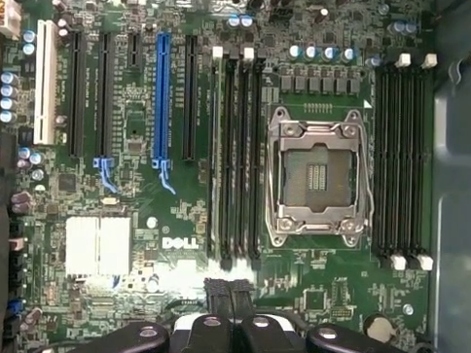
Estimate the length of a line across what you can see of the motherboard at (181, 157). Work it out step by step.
True span ≈ 30.8 cm
Edges: (18, 157), (429, 157)
Apparent span = 429 - 18 = 411 px
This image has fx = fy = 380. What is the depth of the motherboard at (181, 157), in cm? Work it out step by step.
Distance from the camera = focal length × true span / apparent span = 380 × 30.8 / 411 = 28.5 cm
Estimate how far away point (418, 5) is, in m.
0.299
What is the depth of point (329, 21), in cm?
29.4
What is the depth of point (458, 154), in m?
0.275
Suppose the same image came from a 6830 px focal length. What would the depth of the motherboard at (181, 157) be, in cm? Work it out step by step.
Distance from the camera = focal length × true span / apparent span = 6830 × 30.8 / 411 = 511.8 cm
